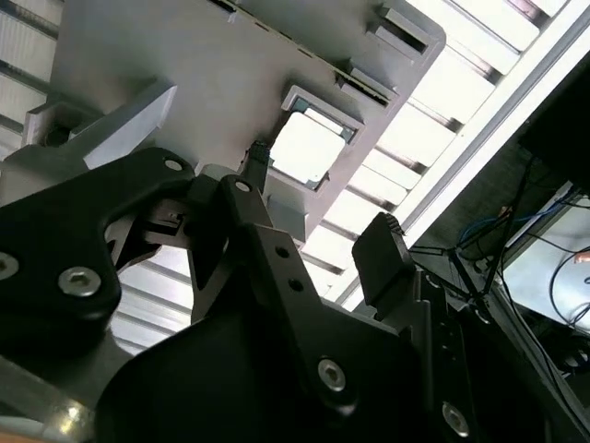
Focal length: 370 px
<question>Where along the depth axis is the spot at (177, 294), counting from the camera?</question>
<answer>35.9 centimetres</answer>
<question>Where along the depth axis is the spot at (16, 192), counting from the camera?</question>
<answer>13.0 centimetres</answer>
<question>Where along the depth axis is the spot at (550, 216), counting from the camera?</question>
<answer>113.2 centimetres</answer>
<question>Where along the depth axis is the spot at (143, 293), counting from the camera?</question>
<answer>35.9 centimetres</answer>
<question>Where along the depth axis is the spot at (87, 125), counting from the camera?</question>
<answer>24.4 centimetres</answer>
